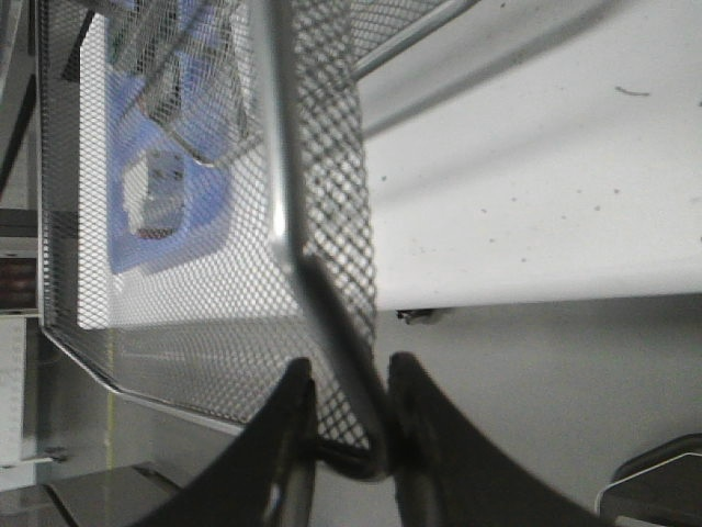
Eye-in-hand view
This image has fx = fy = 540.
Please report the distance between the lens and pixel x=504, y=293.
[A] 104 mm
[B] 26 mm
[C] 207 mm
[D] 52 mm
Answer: C
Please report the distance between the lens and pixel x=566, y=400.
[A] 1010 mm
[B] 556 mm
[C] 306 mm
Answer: A
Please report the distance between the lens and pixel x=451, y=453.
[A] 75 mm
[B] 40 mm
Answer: A
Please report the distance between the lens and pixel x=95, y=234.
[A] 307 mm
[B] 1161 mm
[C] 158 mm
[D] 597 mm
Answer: A
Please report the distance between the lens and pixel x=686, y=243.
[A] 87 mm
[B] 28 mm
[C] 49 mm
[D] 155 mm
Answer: D
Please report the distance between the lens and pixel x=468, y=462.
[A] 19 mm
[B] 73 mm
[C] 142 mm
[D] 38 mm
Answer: B
